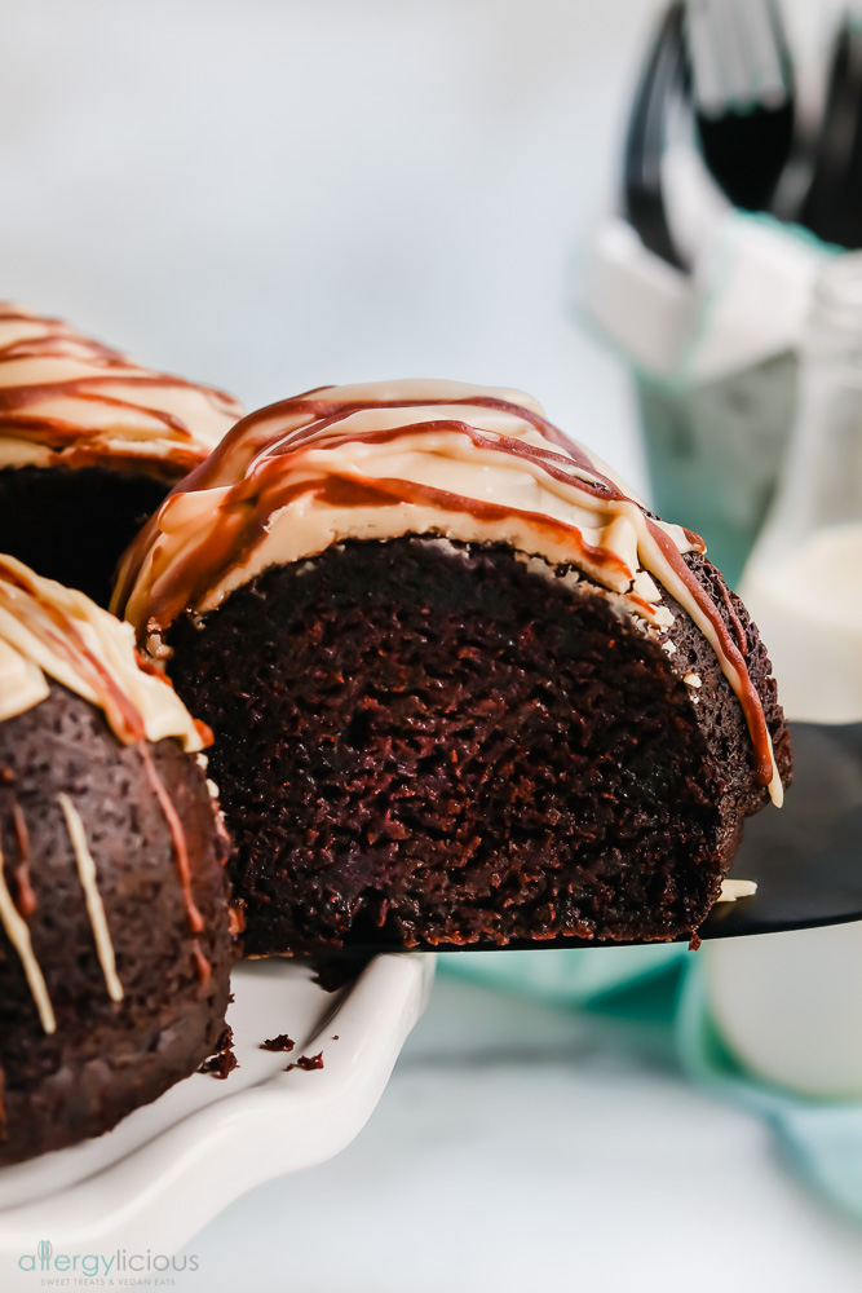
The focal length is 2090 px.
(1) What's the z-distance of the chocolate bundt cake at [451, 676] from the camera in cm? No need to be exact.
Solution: Its depth is about 30 cm.
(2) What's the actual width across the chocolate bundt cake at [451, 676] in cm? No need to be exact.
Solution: Roughly 9 cm.
